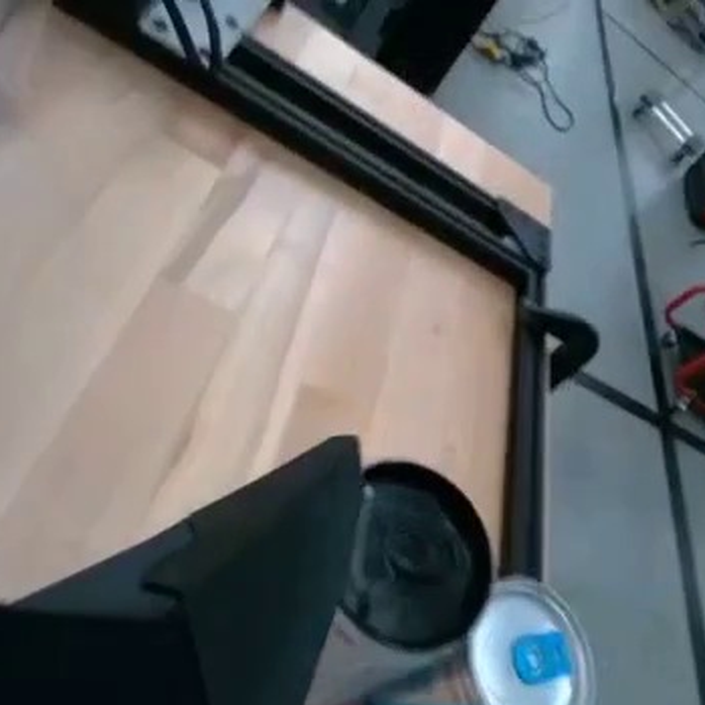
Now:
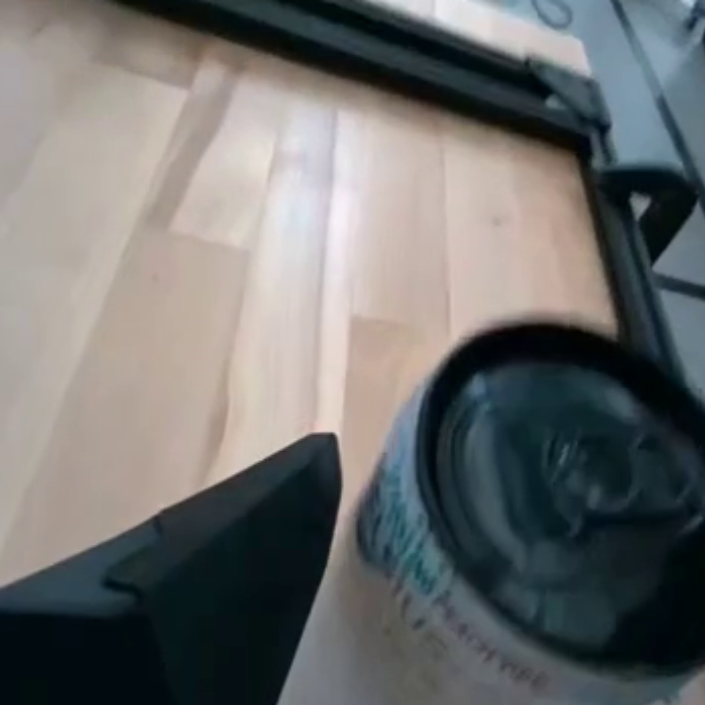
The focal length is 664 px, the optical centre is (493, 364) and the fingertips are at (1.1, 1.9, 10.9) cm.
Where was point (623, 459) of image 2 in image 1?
[427, 551]
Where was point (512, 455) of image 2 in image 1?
[371, 534]
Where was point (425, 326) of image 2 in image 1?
[356, 402]
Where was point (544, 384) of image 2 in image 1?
[402, 502]
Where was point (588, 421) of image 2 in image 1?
[417, 526]
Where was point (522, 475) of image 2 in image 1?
[373, 545]
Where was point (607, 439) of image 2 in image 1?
[420, 538]
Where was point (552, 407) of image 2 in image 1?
[402, 513]
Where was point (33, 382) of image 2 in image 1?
[48, 393]
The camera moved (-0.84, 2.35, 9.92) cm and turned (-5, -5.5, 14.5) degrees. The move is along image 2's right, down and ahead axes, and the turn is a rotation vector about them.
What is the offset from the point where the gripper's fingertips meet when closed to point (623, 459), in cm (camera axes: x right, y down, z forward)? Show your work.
Match in image 1: (427, 551)
Lens distortion: small
With the camera's turn undone = (427, 551) rotated by (5, 5.5, -14.5) degrees = (532, 492)
Disparity in x = 532 − 623 = -91 px
Pixels from centre = 532 − 493 = 39 px
Depth = (focal length × move right − pixels from centre × move ahead) / disparity = (664 × (-0.84) − 39 × 9.92) / (-91) = (-557.76 − 386.88) / (-91) = -944.64 / (-91) = 10.4 cm
Right of the camera = (x − centre x) × depth / focal length = (623 − 493) × 10.4 / 664 = 2.0 cm
Down from the camera = (y − centre y) × depth / focal length = (459 − 364) × 10.4 / 664 = 1.5 cm
Offset = (right, down, depth) − fingertips = (2.0, 1.5, 10.4) − (1.1, 1.9, 10.9) = (0.9, -0.4, -0.5) cm
Between the fingers? yes
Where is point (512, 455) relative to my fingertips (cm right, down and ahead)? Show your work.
Match in image 1: (371, 534)
Lens distortion: small
With the camera's turn undone = (371, 534) rotated by (5, 5.5, -14.5) degrees = (475, 489)
Disparity in x = 475 − 512 = -37 px
Pixels from centre = 475 − 493 = -18 px
Depth = (focal length × move right − pixels from centre × move ahead) / disparity = (664 × (-0.84) − (-18) × 9.92) / (-37) = (-557.76 − (-178.56)) / (-37) = -379.2 / (-37) = 10.2 cm
Right of the camera = (x − centre x) × depth / focal length = (512 − 493) × 10.2 / 664 = 0.3 cm
Down from the camera = (y − centre y) × depth / focal length = (455 − 364) × 10.2 / 664 = 1.4 cm
Offset = (right, down, depth) − fingertips = (0.3, 1.4, 10.2) − (1.1, 1.9, 10.9) = (-0.8, -0.5, -0.7) cm
Between the fingers? yes
